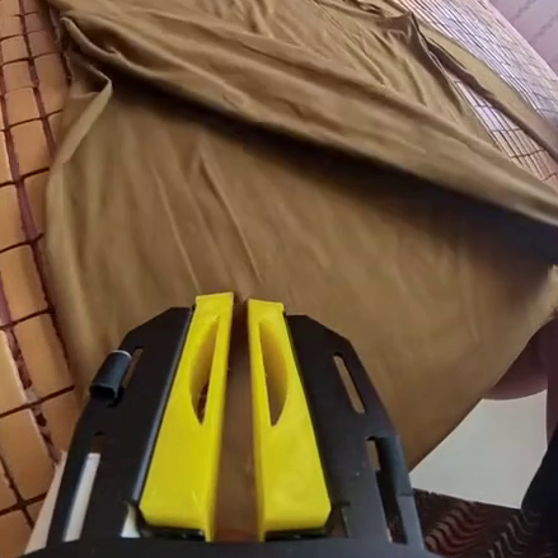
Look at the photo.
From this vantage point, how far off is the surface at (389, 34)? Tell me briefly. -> The surface at (389, 34) is at a depth of 34.0 centimeters.
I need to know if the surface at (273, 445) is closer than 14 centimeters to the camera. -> yes
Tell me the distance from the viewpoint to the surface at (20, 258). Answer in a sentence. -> Seen from the camera, the surface at (20, 258) lies at a depth of 14.0 centimeters.
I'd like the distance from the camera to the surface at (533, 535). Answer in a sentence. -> The distance between the lens and the surface at (533, 535) is 25.3 centimeters.
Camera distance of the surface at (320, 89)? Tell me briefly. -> The depth of the surface at (320, 89) is 22.7 centimeters.
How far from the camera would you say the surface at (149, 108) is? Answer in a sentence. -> The distance from the camera to the surface at (149, 108) comes out to 19.4 centimeters.
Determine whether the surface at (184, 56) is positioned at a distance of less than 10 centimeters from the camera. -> no
